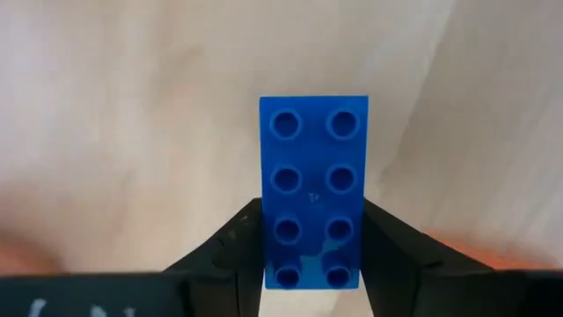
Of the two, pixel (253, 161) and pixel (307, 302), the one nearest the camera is pixel (253, 161).
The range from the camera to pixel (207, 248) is 0.065 m.
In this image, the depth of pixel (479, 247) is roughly 0.134 m.
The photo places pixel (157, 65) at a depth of 0.134 m.
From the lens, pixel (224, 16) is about 0.121 m away.
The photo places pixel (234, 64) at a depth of 0.127 m.
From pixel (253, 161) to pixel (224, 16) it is 0.066 m.
